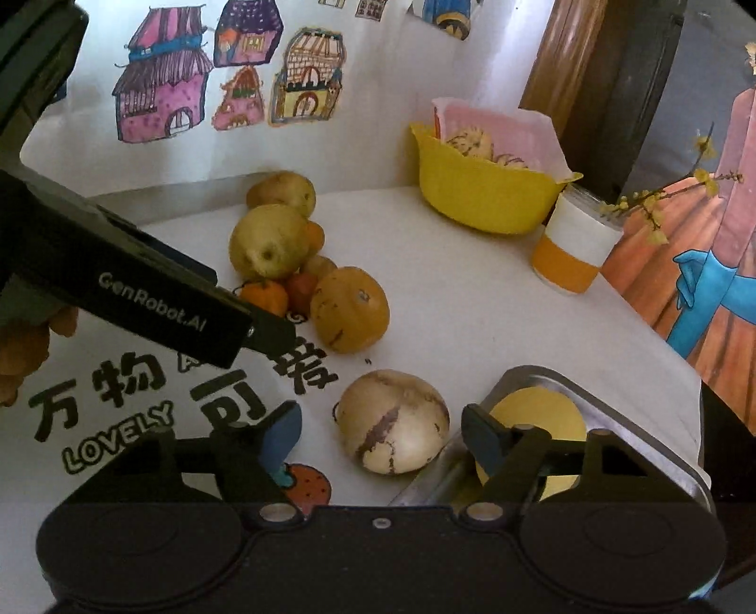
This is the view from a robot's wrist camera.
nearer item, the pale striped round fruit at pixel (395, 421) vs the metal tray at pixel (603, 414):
the pale striped round fruit
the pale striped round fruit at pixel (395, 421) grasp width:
47 millimeters
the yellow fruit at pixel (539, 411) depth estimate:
138 millimeters
